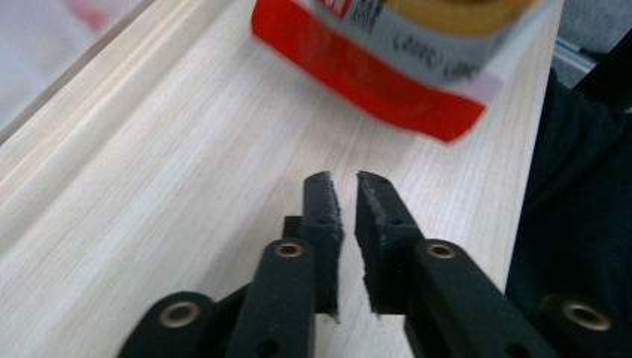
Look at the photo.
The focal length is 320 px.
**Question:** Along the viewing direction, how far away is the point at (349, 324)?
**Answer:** 12.3 centimeters.

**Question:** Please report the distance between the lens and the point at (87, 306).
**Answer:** 11.1 centimeters.

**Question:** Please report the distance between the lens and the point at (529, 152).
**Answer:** 16.4 centimeters.

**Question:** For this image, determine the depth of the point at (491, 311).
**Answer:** 5.3 centimeters.

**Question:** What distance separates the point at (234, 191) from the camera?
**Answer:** 13.3 centimeters.

